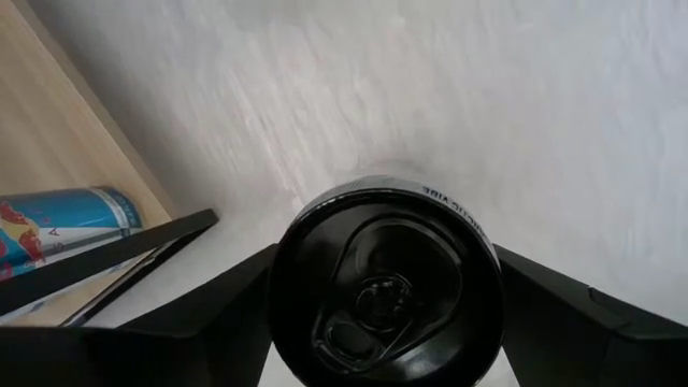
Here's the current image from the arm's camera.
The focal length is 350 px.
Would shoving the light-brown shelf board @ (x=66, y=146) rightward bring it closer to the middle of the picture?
yes
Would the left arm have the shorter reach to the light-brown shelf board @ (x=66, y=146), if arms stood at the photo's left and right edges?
yes
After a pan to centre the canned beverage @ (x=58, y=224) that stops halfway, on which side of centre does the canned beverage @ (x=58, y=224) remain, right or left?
left
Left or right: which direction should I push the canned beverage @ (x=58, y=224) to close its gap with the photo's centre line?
right
